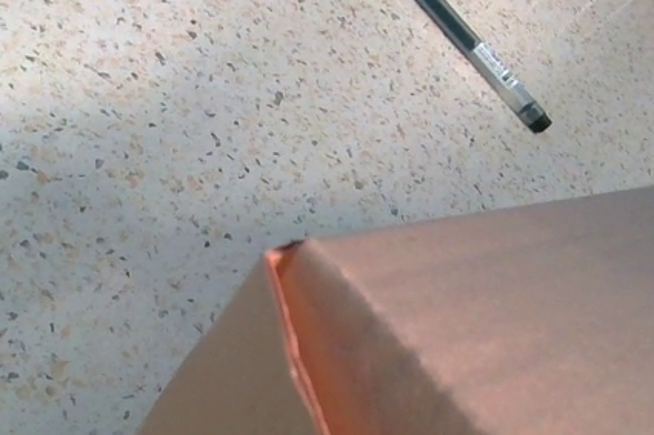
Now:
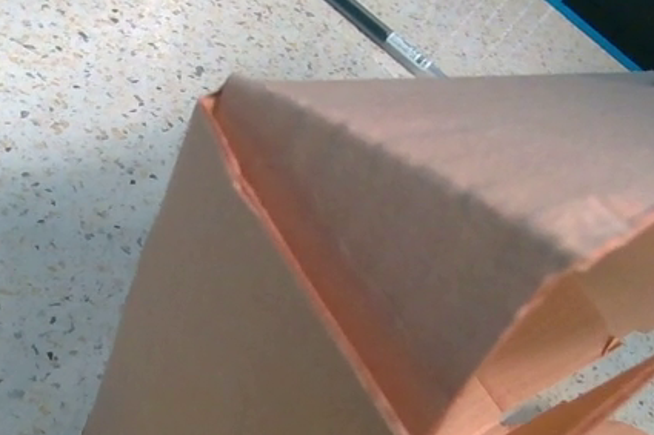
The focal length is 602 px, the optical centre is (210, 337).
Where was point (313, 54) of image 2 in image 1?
[395, 70]
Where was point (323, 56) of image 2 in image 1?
[406, 71]
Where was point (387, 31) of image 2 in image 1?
[475, 40]
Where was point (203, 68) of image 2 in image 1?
[283, 94]
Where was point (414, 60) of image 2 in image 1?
[500, 77]
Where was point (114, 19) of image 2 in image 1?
[192, 33]
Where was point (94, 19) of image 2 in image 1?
[171, 34]
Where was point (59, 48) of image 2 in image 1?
[134, 75]
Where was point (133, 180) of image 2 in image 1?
[207, 242]
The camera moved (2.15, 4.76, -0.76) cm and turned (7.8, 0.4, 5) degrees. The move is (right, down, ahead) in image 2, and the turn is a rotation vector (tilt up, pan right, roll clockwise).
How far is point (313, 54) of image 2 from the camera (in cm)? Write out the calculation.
In image 1: (395, 70)
Lens distortion: small
With the camera's turn undone = (395, 70) rotated by (-7.8, -0.4, -5) degrees = (362, 150)
Shift in y = 150 − 54 = 96 px
Pixels from centre = 150 − 337 = -187 px
Depth = (focal length × move down − pixels from centre × move ahead) ÷ shift = (602 × 4.76 − (-187) × (-0.76)) ÷ 96 = (2865.52 − 142.12) ÷ 96 = 2723.4 ÷ 96 = 28.4 cm
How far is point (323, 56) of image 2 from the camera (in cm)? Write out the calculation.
In image 1: (406, 71)
Lens distortion: small
With the camera's turn undone = (406, 71) rotated by (-7.8, -0.4, -5) degrees = (373, 150)
Shift in y = 150 − 56 = 94 px
Pixels from centre = 150 − 337 = -187 px
Depth = (focal length × move down − pixels from centre × move ahead) ÷ shift = (602 × 4.76 − (-187) × (-0.76)) ÷ 94 = (2865.52 − 142.12) ÷ 94 = 2723.4 ÷ 94 = 29.0 cm
